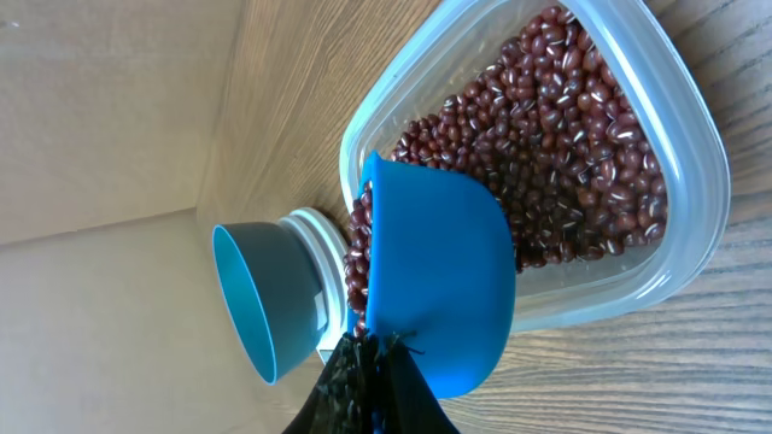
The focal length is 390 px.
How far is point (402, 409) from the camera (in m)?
0.06
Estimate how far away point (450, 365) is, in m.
0.10
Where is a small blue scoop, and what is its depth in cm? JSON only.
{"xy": [440, 295], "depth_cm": 10.2}
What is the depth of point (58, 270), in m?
0.90
